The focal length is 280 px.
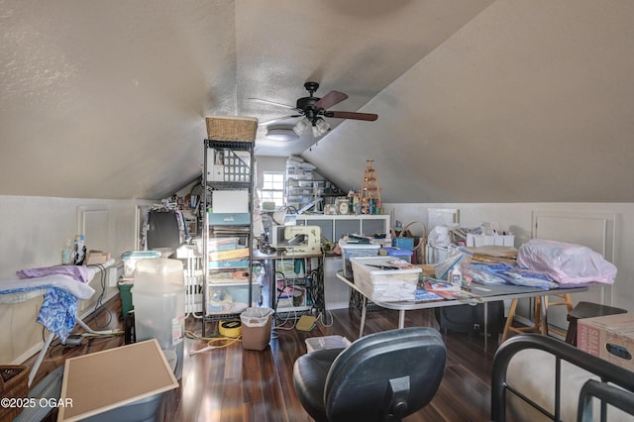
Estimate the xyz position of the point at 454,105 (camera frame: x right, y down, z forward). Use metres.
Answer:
(1.29, -0.99, 2.67)

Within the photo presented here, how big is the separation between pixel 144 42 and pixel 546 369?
8.14ft

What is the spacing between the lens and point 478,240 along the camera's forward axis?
3275mm

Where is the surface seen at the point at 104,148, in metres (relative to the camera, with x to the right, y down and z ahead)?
(-1.80, -0.53, 2.40)

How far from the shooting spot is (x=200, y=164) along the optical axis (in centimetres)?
580

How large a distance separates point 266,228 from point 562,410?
162 inches

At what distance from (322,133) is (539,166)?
2116 millimetres

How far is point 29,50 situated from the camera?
1228 mm

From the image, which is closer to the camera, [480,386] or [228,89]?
[480,386]

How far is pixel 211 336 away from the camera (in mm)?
2799

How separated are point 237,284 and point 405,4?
2.70m

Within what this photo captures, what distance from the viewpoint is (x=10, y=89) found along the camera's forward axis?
4.34 ft

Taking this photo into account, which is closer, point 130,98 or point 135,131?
point 130,98

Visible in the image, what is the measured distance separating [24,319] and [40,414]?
3.63ft

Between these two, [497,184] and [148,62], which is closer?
[148,62]

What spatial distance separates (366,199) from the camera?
3959 mm

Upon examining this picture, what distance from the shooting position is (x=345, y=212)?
12.4ft

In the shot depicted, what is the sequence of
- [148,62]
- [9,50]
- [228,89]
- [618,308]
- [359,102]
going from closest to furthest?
[9,50], [148,62], [618,308], [228,89], [359,102]

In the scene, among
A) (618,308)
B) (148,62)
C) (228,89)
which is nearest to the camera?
(148,62)

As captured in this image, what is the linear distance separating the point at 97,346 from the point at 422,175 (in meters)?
4.26

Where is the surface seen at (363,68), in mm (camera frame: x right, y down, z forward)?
(439, -1354, 2699)

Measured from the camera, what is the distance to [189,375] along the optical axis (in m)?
2.14

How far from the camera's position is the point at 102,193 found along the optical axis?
11.1ft
